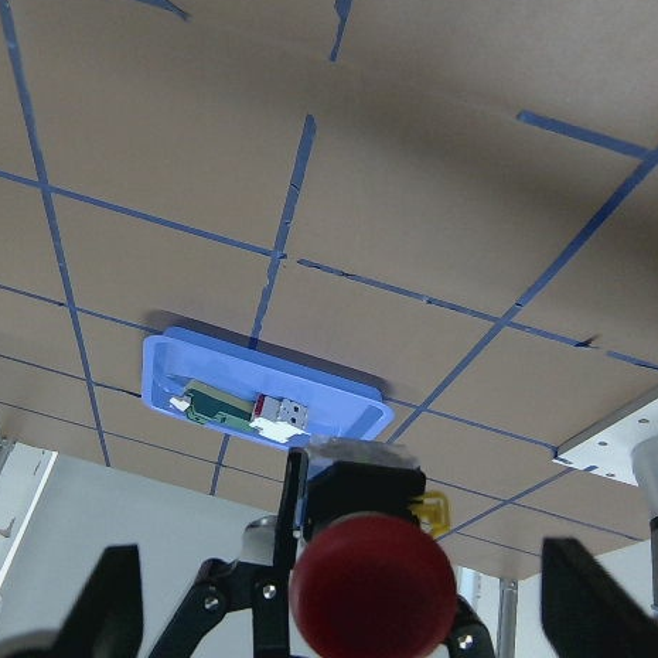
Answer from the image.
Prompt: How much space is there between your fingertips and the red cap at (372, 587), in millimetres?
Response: 12

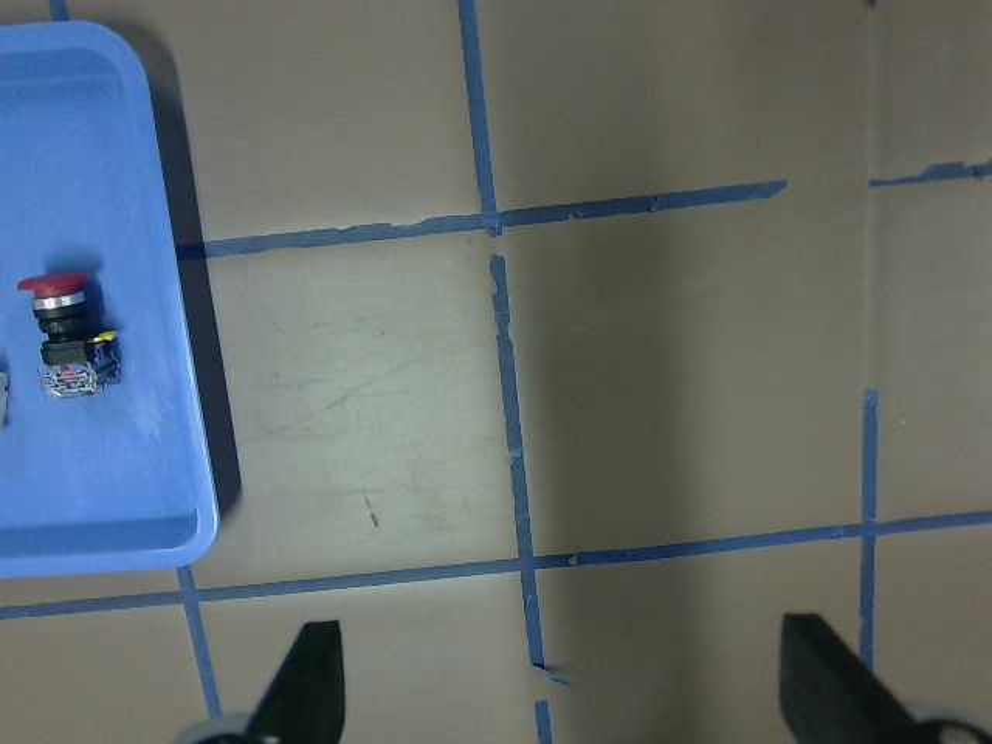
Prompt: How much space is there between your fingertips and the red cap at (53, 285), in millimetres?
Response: 399

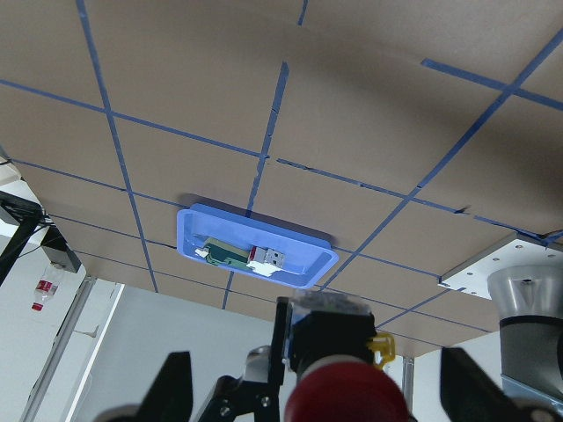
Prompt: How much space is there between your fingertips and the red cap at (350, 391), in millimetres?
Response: 24

